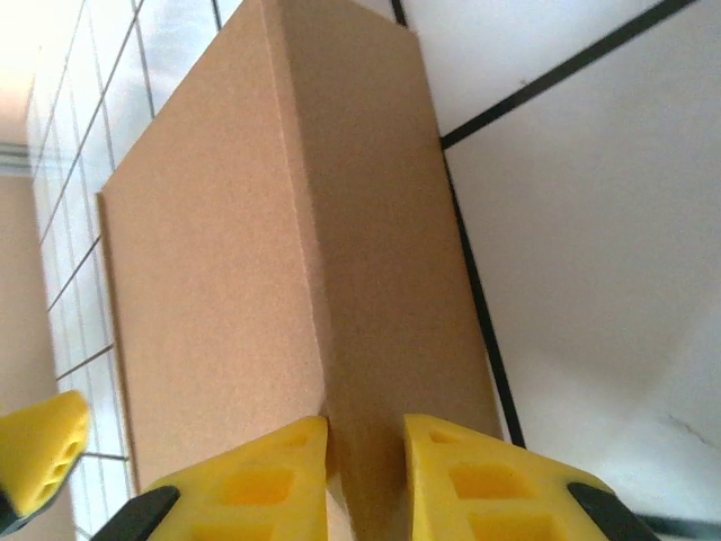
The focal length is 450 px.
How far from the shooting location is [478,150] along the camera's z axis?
0.118 metres

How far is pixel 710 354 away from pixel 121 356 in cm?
20.4

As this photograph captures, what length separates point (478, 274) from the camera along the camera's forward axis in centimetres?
12.1

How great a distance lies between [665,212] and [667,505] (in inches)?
2.38

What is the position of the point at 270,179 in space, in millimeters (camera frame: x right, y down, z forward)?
(-20, -22, 100)

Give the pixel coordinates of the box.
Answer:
[225, 259]

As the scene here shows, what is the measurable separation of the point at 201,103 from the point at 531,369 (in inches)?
4.50

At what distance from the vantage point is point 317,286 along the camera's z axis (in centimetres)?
9.1

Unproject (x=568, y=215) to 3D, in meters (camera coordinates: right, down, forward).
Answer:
(0.048, -0.014, 0.102)

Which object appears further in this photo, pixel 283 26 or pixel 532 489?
pixel 283 26

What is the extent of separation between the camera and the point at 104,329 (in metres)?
0.420

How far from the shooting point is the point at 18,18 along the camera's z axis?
1.671 ft

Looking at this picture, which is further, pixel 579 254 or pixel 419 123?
pixel 419 123

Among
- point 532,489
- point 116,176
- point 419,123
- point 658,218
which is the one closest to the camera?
point 532,489

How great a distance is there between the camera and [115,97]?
1.130 ft

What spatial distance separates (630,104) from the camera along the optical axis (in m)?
0.092

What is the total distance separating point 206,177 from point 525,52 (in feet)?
0.291

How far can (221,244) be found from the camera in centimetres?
11.9
